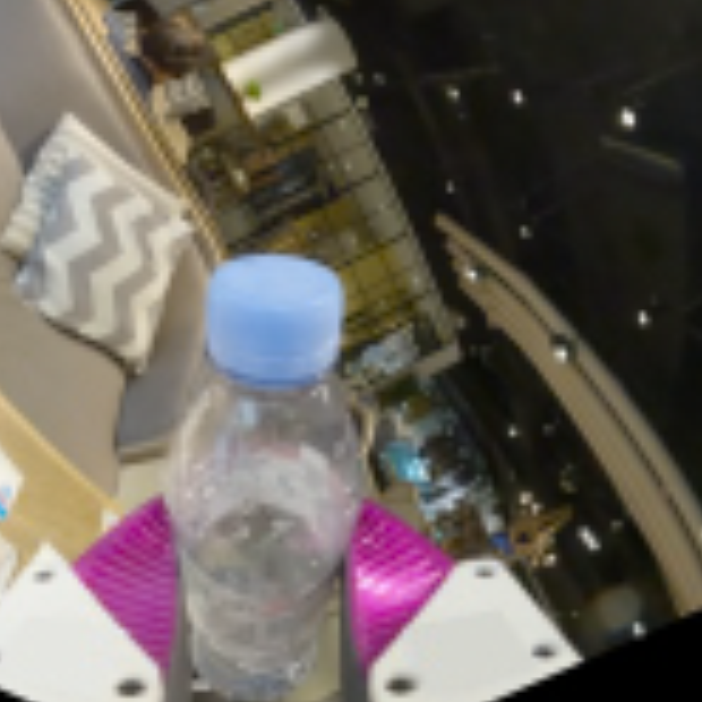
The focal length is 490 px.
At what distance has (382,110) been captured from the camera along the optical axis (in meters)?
5.52

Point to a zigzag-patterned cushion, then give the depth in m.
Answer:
[99, 234], 0.987 m

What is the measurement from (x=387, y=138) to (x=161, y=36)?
4.86 m

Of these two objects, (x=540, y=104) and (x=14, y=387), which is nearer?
(x=14, y=387)

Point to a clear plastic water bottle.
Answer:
(274, 484)

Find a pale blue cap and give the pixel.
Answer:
(280, 308)

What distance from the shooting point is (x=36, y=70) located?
923 mm

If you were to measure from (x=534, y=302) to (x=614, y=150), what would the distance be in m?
2.03

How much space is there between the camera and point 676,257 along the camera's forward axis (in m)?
2.51

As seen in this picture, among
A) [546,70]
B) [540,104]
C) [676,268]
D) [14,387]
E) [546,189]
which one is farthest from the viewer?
[546,189]

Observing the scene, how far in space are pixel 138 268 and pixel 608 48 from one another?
267.3cm

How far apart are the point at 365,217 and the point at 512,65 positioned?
3527 mm

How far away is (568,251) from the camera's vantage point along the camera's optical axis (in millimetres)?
3748

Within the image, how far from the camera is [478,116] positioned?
392.0 cm

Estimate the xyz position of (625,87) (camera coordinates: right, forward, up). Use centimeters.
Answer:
(163.8, 216.0, 138.9)

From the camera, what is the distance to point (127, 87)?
1120mm

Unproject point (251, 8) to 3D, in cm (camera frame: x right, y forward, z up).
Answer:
(-110.0, 513.7, 436.3)

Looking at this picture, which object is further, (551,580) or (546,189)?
(551,580)

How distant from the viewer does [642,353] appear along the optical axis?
329.5 cm

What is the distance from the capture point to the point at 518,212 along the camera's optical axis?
13.901 feet
